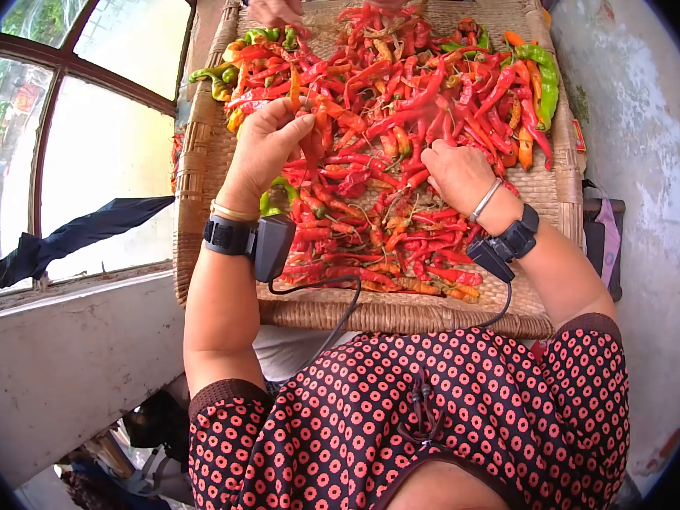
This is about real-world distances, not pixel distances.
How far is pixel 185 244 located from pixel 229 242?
0.13 metres

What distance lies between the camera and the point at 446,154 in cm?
27.2

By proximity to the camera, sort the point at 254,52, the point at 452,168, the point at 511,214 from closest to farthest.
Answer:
the point at 511,214 < the point at 452,168 < the point at 254,52

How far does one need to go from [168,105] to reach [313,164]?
3.112 ft

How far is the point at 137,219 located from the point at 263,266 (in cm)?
58.6

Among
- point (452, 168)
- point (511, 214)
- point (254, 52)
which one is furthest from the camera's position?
point (254, 52)

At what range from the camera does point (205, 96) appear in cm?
32.4

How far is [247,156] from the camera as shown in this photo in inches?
8.89

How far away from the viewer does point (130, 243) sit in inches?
24.61

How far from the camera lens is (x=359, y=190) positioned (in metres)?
0.38

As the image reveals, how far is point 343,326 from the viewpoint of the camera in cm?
29.9

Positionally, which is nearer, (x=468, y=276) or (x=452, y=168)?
(x=452, y=168)

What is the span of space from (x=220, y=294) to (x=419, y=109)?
1.116 feet

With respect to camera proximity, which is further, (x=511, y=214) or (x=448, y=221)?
(x=448, y=221)

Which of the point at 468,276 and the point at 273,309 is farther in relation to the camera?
the point at 468,276

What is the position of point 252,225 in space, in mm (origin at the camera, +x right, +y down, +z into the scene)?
(-89, -29, 253)

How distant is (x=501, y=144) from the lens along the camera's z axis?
29.7cm

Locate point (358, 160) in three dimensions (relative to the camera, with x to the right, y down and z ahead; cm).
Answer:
(2.8, -13.8, 36.6)

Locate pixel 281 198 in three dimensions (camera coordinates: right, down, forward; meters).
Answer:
(-0.093, -0.090, 0.401)

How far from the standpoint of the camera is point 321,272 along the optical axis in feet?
1.27

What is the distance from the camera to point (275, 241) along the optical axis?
0.812ft

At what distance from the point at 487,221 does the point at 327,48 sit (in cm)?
40.3

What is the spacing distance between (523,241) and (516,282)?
0.14m
